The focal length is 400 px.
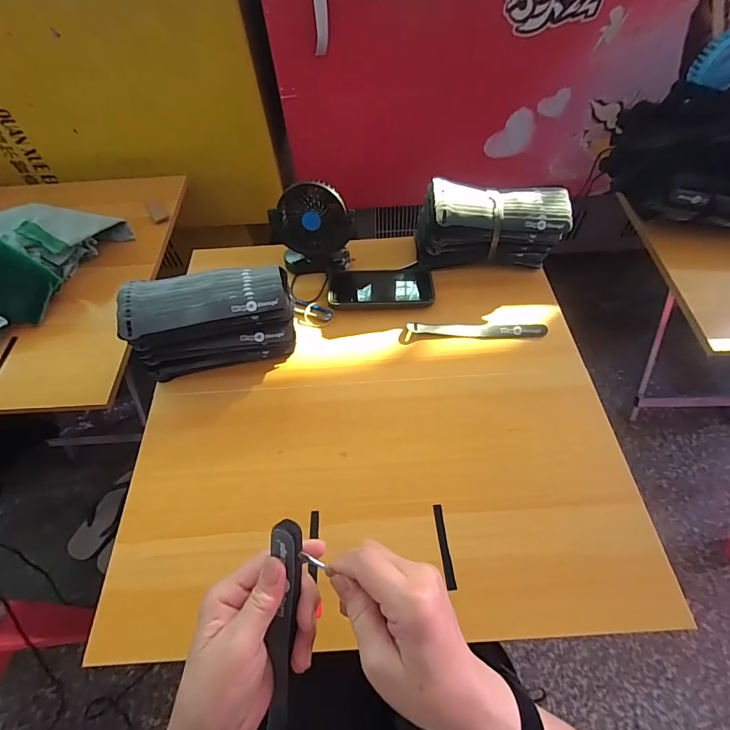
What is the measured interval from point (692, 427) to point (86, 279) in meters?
1.487

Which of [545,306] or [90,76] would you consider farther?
[90,76]

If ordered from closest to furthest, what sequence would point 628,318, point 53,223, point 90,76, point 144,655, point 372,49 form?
point 144,655 → point 53,223 → point 372,49 → point 90,76 → point 628,318

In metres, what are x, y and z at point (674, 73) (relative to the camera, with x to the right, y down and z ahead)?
(0.635, -0.599, 0.822)

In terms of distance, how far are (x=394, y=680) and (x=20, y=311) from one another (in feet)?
2.587

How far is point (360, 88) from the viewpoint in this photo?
0.841m

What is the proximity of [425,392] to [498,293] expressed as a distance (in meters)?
0.220

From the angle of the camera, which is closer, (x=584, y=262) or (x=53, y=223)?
(x=53, y=223)

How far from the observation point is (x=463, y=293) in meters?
0.650

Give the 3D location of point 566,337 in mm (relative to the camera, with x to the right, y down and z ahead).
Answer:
(289, -40, 579)

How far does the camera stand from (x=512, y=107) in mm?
889

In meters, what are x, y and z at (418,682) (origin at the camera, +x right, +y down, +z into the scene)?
(0.031, 0.184, 0.234)

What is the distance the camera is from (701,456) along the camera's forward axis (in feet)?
3.401

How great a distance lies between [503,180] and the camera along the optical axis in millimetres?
1020

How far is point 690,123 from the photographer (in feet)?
2.189

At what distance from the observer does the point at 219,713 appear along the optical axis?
0.787ft

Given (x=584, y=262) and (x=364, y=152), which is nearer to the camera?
(x=364, y=152)

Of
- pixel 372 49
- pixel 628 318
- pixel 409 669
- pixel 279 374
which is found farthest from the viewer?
pixel 628 318

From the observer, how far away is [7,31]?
2.478ft

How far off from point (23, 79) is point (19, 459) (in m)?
0.848

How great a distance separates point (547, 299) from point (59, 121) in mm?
1097

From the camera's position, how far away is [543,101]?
2.882ft

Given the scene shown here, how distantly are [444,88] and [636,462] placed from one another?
101.1cm
